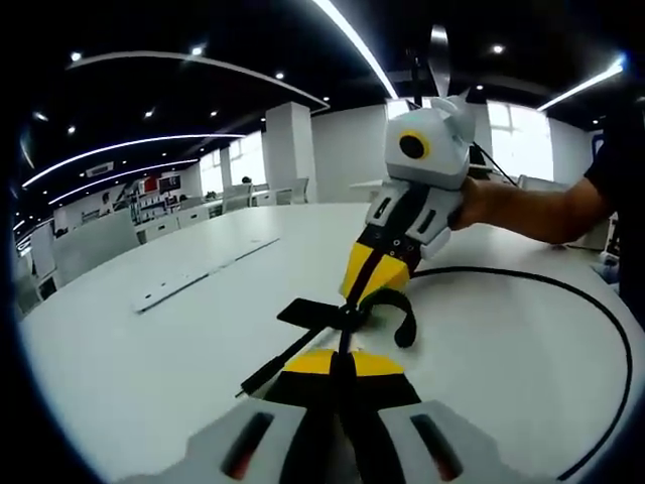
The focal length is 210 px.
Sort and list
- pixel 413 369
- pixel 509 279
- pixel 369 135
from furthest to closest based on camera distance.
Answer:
pixel 369 135 > pixel 509 279 > pixel 413 369

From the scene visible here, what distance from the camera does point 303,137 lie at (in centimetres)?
408.3

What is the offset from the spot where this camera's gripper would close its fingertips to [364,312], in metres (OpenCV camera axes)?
(0.024, -0.001, 0.037)

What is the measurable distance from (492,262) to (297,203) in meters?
3.573

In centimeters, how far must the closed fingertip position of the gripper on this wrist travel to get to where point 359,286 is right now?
5.3

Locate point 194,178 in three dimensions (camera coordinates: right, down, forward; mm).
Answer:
(-4796, -2329, 5709)

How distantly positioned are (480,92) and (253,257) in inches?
199.10

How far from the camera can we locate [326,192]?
18.144ft

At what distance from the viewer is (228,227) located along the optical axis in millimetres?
595

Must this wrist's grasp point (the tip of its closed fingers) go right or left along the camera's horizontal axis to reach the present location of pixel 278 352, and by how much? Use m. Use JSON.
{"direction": "left", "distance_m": 0.039}

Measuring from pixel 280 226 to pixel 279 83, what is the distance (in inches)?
137.67

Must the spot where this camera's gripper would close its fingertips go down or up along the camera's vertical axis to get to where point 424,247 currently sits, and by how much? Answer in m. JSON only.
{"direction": "up", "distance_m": 0.051}

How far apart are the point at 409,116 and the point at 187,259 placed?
42.0 centimetres

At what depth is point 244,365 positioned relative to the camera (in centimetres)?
12.2

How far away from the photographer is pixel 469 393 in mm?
82

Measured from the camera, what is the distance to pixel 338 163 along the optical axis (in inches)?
202.52

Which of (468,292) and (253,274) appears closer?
(468,292)

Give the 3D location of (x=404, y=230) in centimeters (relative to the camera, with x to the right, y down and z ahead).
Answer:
(5.7, -1.5, 17.4)

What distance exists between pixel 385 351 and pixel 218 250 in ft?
1.219

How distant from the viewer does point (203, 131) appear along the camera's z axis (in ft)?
13.079

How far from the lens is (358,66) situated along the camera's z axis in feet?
8.431

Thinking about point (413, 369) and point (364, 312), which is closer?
point (413, 369)

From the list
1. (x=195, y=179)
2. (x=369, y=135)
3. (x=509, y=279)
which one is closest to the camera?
(x=509, y=279)

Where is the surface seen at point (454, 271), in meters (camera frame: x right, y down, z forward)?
(0.137, 0.027, 0.221)

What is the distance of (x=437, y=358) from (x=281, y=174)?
4534 mm

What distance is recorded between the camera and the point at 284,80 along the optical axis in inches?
106.56

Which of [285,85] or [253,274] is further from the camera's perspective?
[285,85]
